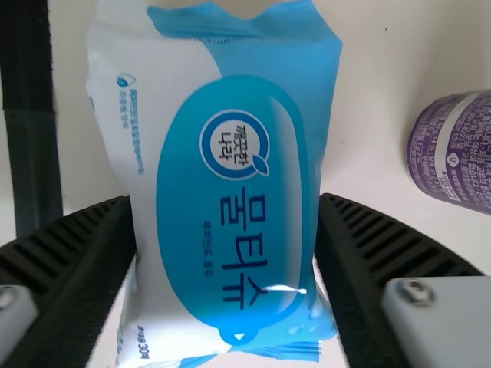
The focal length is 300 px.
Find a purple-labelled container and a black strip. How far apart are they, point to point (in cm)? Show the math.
Purple-labelled container: at (449, 145), depth ≈ 13.2 cm
Black strip: at (24, 23), depth ≈ 11.8 cm
Gap in the image plane ≈ 18.3 cm
Depth gap = 13.2 - 11.8 = 1.4 cm
Total distance = √(gap in the image plane² + depth gap²) = √(18.3² + 1.4²) = 18.4 cm
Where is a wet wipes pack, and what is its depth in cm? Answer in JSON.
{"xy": [212, 100], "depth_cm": 7.7}
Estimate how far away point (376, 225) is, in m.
0.09
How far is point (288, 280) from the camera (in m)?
0.09
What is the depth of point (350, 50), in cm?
14.5
